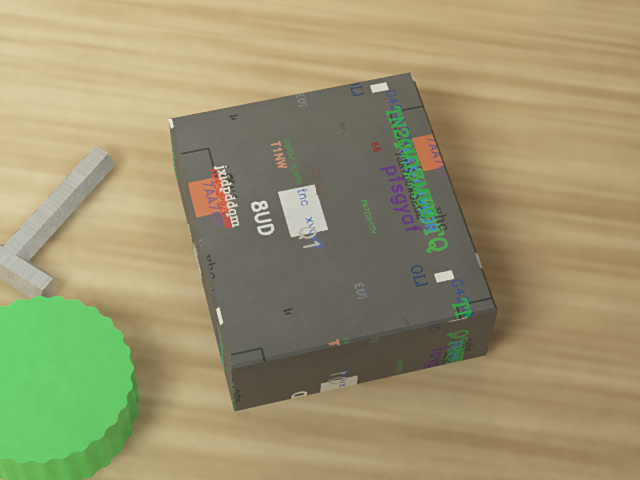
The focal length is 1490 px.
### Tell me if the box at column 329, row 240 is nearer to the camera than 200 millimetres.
no

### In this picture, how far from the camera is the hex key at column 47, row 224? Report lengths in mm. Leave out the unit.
444

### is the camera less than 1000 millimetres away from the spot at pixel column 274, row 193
yes

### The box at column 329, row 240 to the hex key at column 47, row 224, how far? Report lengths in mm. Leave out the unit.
88

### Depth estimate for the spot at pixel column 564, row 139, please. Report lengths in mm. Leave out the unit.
473

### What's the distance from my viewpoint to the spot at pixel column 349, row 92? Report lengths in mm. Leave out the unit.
445

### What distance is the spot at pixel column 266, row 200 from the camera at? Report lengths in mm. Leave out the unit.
425

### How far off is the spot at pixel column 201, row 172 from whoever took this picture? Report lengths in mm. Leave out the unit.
429

